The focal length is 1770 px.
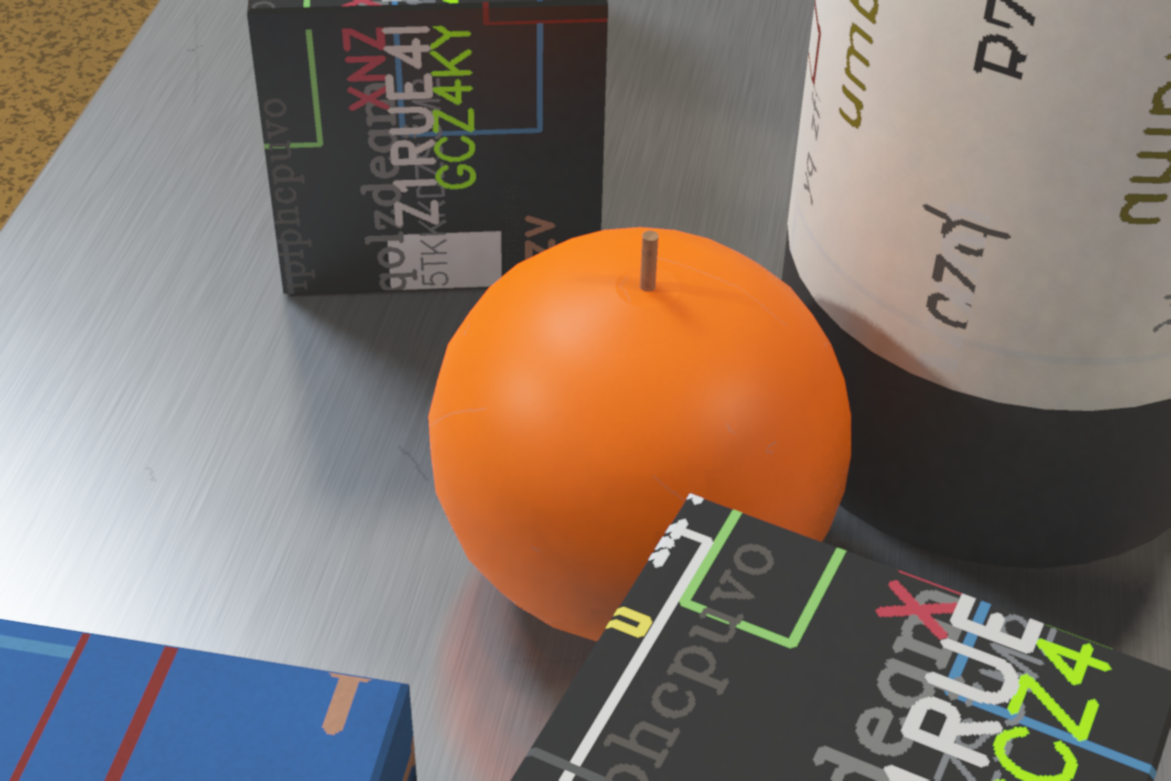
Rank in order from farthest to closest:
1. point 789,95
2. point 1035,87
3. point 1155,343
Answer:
point 789,95
point 1155,343
point 1035,87

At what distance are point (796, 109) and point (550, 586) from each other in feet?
0.616

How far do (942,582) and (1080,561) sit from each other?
2.6 centimetres

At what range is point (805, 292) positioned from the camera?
31.6cm

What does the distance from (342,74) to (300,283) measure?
53mm

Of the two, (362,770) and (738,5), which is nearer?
(362,770)

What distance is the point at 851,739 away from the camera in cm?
19.9

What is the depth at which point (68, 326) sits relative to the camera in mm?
364

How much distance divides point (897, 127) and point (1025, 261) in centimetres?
2.9

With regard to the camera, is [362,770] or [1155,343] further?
[1155,343]

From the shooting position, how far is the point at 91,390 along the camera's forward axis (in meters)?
0.350

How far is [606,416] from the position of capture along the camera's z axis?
0.865 feet

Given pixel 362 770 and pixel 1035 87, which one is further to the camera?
pixel 1035 87

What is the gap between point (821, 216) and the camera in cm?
30.2

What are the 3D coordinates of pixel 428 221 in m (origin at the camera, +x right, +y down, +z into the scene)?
(-0.032, -0.035, 0.361)

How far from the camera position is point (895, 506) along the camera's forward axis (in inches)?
12.62

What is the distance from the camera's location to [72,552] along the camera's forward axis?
1.048 ft

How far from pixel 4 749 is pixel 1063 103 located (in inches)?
6.56

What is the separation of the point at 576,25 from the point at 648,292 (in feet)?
0.261

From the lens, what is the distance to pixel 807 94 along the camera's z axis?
0.994ft

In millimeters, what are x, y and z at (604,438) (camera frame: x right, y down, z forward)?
(3, 7, 264)

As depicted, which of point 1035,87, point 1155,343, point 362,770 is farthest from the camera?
point 1155,343

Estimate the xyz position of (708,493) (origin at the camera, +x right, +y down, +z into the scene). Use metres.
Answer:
(0.018, 0.015, 0.265)
